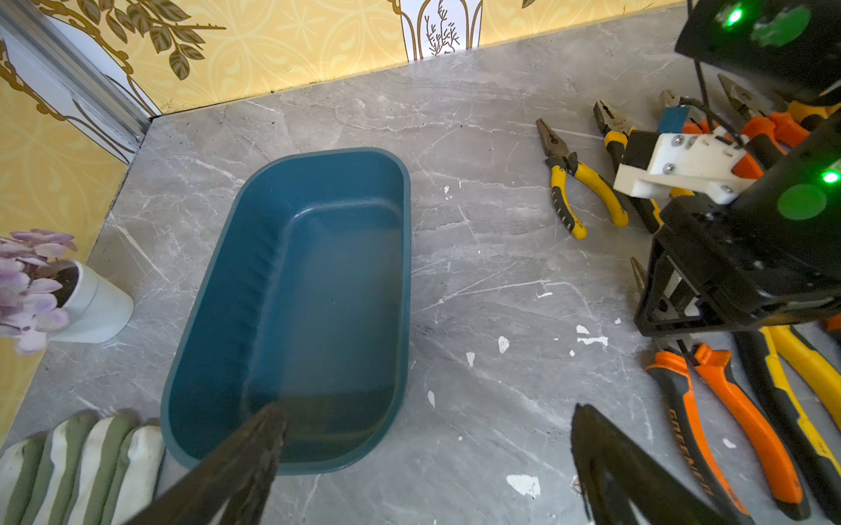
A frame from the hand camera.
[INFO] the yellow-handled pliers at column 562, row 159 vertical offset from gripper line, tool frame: up 3.0 cm
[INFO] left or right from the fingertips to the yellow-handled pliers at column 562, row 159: right
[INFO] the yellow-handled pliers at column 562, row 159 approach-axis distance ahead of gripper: 26.4 cm
